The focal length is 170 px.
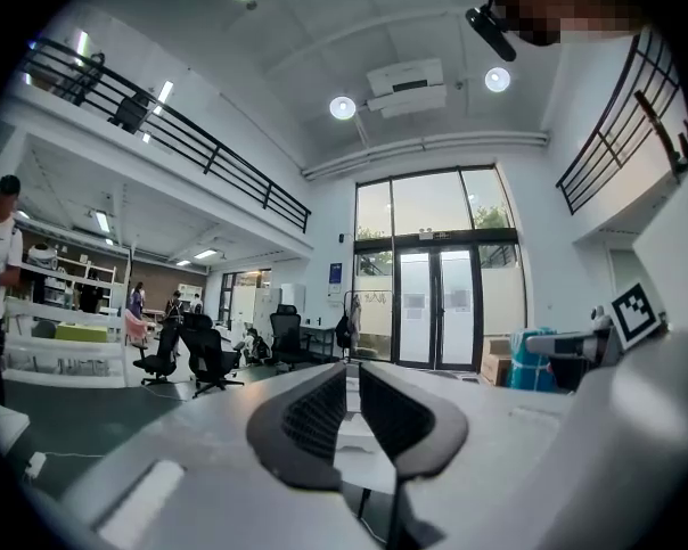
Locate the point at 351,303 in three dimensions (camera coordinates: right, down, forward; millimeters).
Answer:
(143, 554, 3289)

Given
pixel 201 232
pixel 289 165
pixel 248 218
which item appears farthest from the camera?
pixel 289 165

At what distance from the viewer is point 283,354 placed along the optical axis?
2.053m

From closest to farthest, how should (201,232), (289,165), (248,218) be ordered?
(248,218) < (201,232) < (289,165)

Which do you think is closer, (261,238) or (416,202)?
(261,238)

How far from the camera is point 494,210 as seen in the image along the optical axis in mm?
2547

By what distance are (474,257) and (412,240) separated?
1177 millimetres

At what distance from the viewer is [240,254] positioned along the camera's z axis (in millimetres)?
4274

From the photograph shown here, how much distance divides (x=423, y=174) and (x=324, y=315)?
3747 mm

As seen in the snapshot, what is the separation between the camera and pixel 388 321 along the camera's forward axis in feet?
10.053

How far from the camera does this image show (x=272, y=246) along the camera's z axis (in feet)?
10.208

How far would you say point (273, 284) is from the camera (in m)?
4.208

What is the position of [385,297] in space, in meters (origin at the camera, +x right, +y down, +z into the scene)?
(0.782, 0.431, 3.161)

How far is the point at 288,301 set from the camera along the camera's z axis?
3.519 meters

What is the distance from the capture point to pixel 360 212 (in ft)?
12.409

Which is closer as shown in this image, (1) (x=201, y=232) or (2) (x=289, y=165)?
(1) (x=201, y=232)

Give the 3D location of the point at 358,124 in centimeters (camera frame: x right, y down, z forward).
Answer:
(27.4, -306.2, 282.9)

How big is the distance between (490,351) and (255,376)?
3510 millimetres

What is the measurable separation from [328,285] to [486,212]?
3.482 metres

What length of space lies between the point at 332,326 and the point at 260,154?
144.01 inches

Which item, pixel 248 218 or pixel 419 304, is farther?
pixel 419 304

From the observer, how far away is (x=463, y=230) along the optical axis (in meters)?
2.731

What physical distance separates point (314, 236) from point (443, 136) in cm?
346.5
